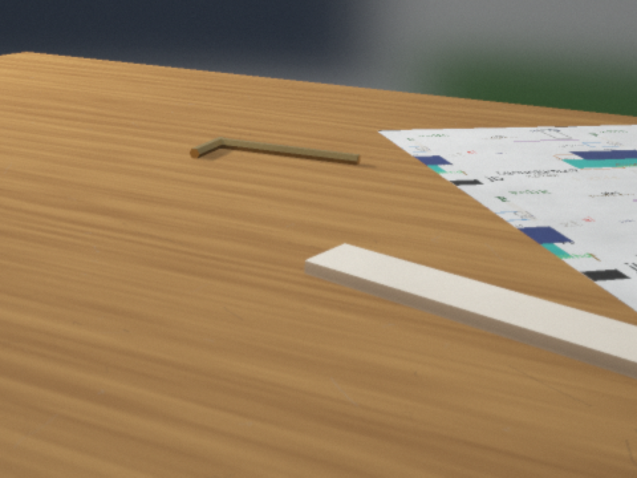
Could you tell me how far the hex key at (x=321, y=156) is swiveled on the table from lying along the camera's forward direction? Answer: About 70 degrees.
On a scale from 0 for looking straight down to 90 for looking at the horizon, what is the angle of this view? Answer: About 71 degrees.
